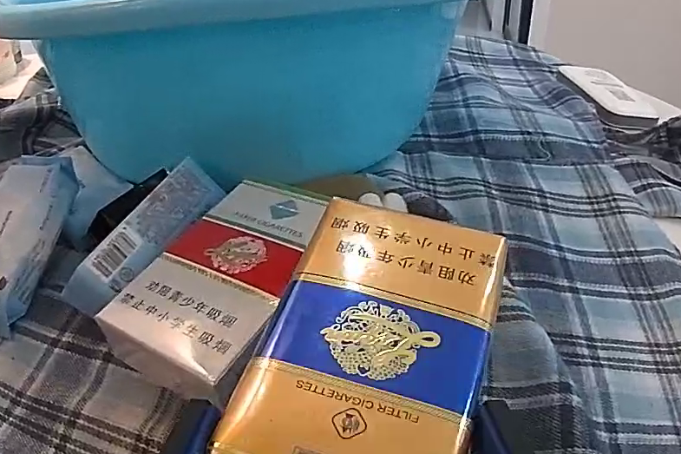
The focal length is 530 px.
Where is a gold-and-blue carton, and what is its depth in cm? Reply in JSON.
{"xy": [343, 428], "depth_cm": 10.6}
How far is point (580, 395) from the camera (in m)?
0.18
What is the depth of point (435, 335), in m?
0.12
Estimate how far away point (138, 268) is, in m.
0.19
